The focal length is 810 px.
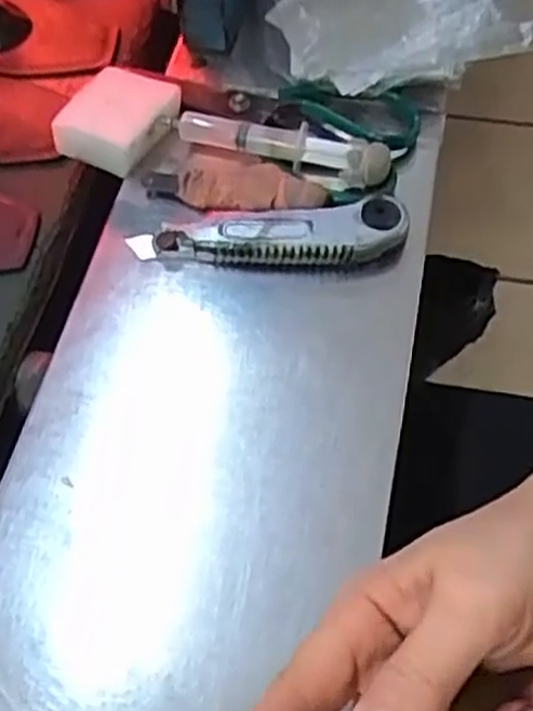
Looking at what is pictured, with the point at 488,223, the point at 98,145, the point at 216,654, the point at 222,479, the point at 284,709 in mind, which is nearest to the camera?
the point at 284,709

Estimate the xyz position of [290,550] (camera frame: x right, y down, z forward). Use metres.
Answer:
(0.012, 0.095, 0.398)

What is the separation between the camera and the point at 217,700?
367 millimetres

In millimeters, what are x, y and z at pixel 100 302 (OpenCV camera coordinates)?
(-97, -32, 477)

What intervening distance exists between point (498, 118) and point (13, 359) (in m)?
1.430

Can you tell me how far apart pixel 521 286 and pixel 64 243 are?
1.087m

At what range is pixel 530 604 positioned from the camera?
0.243m

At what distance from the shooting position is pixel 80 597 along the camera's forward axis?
0.388 meters

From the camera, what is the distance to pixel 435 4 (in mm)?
540

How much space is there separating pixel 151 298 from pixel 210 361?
0.059 metres

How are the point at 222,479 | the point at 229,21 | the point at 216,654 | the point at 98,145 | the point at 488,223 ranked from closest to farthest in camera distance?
the point at 216,654 < the point at 222,479 < the point at 98,145 < the point at 229,21 < the point at 488,223

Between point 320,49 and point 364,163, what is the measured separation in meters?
0.107

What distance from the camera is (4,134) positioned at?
57.8 cm

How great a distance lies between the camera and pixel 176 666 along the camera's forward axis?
372 mm

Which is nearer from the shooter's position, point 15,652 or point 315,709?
point 315,709

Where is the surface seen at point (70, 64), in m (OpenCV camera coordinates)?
(-0.150, -0.223, 0.619)

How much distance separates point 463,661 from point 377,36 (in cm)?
42.8

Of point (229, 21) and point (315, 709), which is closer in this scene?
point (315, 709)

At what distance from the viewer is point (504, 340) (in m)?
1.411

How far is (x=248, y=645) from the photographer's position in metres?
0.379

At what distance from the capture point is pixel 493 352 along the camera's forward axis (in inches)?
55.28

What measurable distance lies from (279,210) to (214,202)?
0.045 metres
